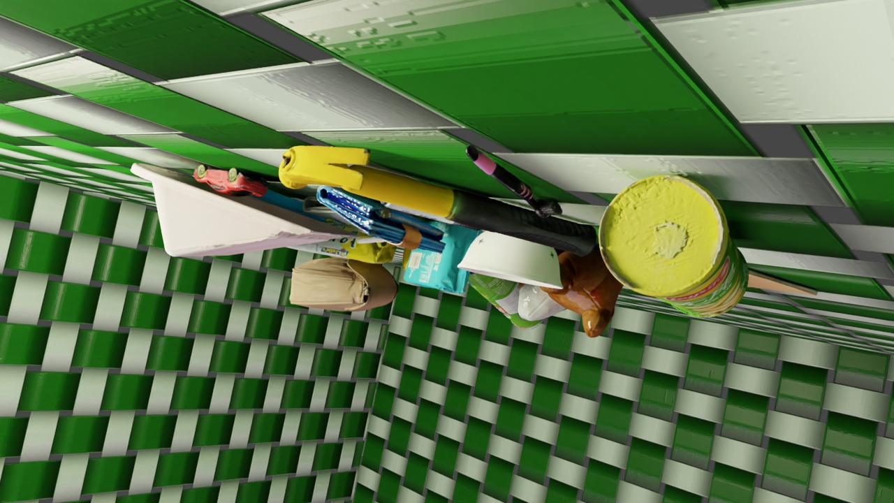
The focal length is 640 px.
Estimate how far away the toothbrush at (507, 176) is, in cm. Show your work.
Edges: (465, 151), (560, 214)
Physical size parallel to the image plane ≈ 8.4 cm
Size in the image = √((560 − 465)² + (214 − 151)²) = 114 px
Depth = focal length × physical size / size in the image = 640 × 8.4 / 114 = 47.2 cm
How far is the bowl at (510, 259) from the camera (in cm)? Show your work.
Edges: (459, 263), (562, 286)
Physical size parallel to the image plane ≈ 11.8 cm
Size in the image = √((562 − 459)² + (286 − 263)²) = 106 px
Depth = focal length × physical size / size in the image = 640 × 11.8 / 106 = 71.2 cm
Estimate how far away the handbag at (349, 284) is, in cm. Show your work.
Edges: (291, 279), (397, 292)
Physical size parallel to the image plane ≈ 18.5 cm
Size in the image = √((397 − 291)² + (292 − 279)²) = 107 px
Depth = focal length × physical size / size in the image = 640 × 18.5 / 107 = 110.7 cm
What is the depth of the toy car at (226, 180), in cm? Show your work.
Edges: (193, 177), (267, 185)
Physical size parallel to the image plane ≈ 9.2 cm
Size in the image = √((267 − 193)² + (185 − 177)²) = 74 px
Depth = focal length × physical size / size in the image = 640 × 9.2 / 74 = 79.6 cm
